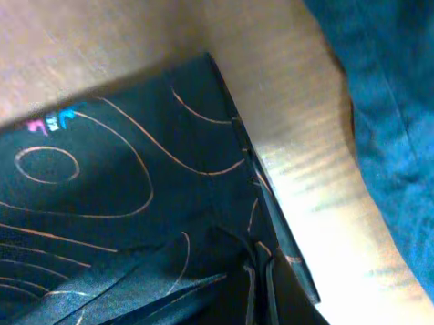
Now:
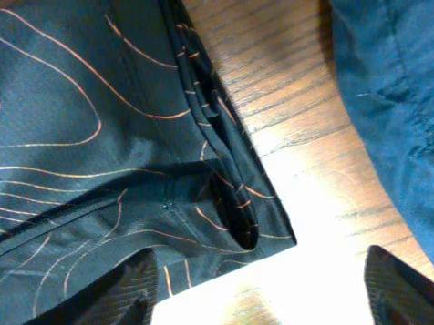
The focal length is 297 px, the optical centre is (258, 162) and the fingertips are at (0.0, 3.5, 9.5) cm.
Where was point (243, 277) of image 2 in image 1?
out of view
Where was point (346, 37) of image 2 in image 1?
[367, 131]
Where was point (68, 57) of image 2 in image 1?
[136, 131]
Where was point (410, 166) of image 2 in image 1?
[423, 234]
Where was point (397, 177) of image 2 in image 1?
[411, 244]
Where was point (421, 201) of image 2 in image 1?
out of view
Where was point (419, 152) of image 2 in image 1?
[431, 222]
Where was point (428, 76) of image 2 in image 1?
out of view
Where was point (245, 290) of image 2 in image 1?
out of view
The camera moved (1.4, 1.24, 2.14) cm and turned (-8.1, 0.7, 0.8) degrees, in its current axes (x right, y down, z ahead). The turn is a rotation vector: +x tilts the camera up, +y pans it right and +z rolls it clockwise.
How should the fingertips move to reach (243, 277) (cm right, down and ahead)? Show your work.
Match in image 1: out of view, so can't triangulate
Depth ≈ 18.5 cm
Right of the camera = (x - centre x) * depth / focal length = (243 - 258) * 18.5 / 297 = -0.9 cm
Down from the camera = (y - centre y) * depth / focal length = (277 - 162) * 18.5 / 297 = 7.2 cm
From the fingertips = (right, down, depth) - fingertips = (-0.9, 7.2, 18.5) - (0.0, 3.5, 9.5) = (-0.9, 3.7, 9.0) cm
If I closed now, would that point be between the fingertips? no
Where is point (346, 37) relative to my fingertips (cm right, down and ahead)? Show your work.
Match in image 1: (367, 131)
Lens distortion: small
Corrected for the turn = (367, 131) rotated by (8.1, -0.7, -0.8) degrees = (365, 86)
Disparity in y = 86 - 37 = 49 px
Pixels from centre = 86 - 162 = -76 px
Depth = (focal length * move down - pixels from centre * move ahead) / disparity = (297 * 1.24 - (-76) * 2.14) / 49 = (368.28 - (-162.64)) / 49 = 530.92 / 49 = 10.8 cm
Right of the camera = (x - centre x) * depth / focal length = (346 - 258) * 10.8 / 297 = 3.2 cm
Down from the camera = (y - centre y) * depth / focal length = (37 - 162) * 10.8 / 297 = -4.5 cm
From the fingertips = (right, down, depth) - fingertips = (3.2, -4.5, 10.8) - (0.0, 3.5, 9.5) = (3.2, -8.0, 1.3) cm
If I closed now, would that point be between the fingertips? no
